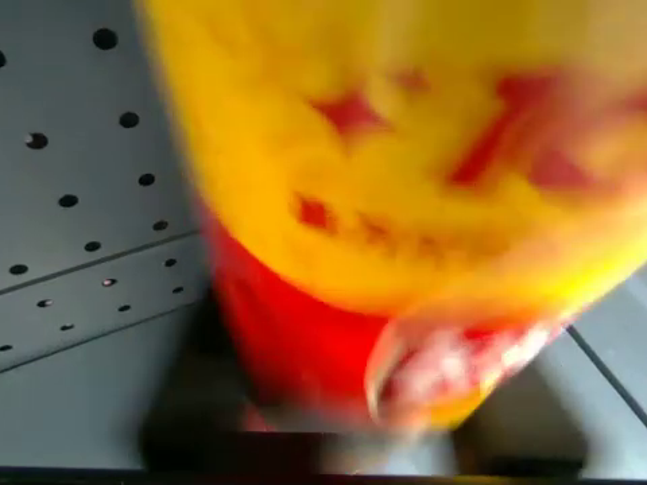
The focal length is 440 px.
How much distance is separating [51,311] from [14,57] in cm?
10.1

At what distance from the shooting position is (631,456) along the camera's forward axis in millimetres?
189

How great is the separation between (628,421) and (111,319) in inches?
8.74

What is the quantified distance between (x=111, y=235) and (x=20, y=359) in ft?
0.235

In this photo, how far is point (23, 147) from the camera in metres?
0.100

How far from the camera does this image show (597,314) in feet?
0.739

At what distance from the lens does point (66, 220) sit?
126mm

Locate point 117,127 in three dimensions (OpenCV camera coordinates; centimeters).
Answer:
(-5.2, -2.9, 11.1)

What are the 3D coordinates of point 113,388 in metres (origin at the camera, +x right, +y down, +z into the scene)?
(-0.081, 0.057, 0.167)

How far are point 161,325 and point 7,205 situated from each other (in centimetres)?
8.8

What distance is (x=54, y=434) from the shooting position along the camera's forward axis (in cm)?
15.5

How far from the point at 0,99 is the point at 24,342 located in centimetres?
10.8

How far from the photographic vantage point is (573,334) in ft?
0.712

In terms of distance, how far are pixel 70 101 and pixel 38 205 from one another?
36mm

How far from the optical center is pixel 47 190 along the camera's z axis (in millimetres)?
114

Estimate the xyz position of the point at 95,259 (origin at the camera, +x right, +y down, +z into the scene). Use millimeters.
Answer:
(-77, 6, 146)

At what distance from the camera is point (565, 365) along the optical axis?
20.7cm

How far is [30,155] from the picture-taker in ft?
0.338
